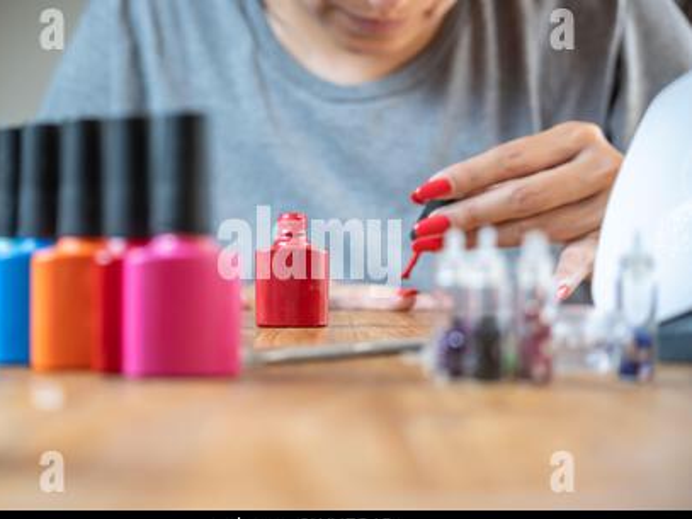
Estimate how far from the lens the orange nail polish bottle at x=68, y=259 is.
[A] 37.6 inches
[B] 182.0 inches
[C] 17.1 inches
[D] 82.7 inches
C
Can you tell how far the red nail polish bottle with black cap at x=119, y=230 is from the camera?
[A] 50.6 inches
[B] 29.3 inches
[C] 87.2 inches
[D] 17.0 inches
D
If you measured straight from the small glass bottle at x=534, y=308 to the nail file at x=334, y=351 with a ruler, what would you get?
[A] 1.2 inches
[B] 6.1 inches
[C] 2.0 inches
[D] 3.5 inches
D
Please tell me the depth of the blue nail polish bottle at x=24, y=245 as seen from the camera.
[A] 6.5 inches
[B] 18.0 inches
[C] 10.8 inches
B
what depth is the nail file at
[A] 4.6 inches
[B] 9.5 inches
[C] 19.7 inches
C
